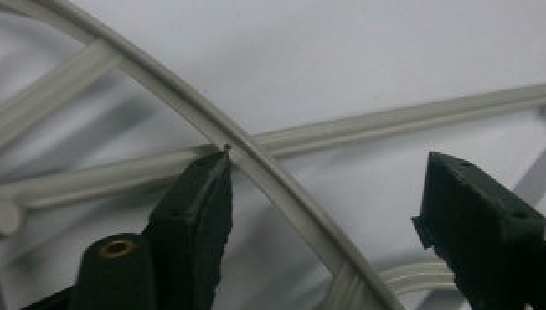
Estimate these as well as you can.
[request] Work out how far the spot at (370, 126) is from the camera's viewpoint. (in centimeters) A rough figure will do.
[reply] 15cm
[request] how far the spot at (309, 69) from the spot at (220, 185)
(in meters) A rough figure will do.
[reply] 0.09m
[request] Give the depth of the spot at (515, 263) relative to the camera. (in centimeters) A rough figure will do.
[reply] 6cm
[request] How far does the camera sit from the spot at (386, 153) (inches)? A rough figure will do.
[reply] 6in
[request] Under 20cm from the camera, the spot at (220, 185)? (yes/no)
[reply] yes
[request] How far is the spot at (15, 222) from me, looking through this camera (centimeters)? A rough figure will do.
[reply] 12cm
